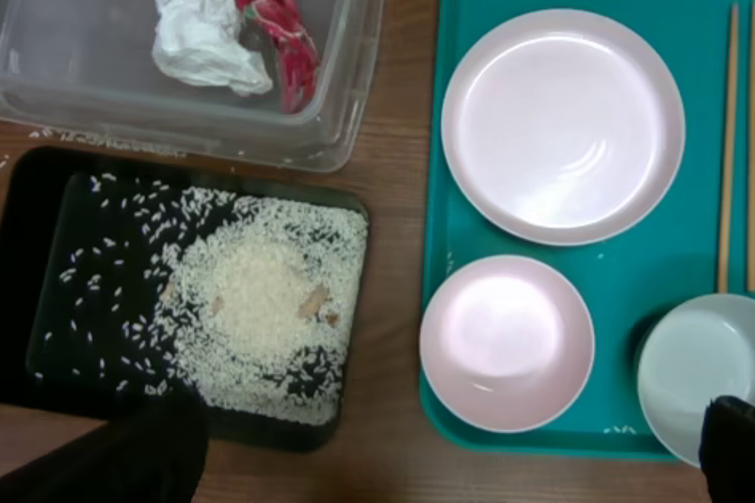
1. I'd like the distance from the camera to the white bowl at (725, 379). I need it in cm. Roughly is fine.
39
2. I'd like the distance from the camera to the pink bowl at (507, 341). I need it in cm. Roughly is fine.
39
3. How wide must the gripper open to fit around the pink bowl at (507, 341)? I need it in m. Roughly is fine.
0.12
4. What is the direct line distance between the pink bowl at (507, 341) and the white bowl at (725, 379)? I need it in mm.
169
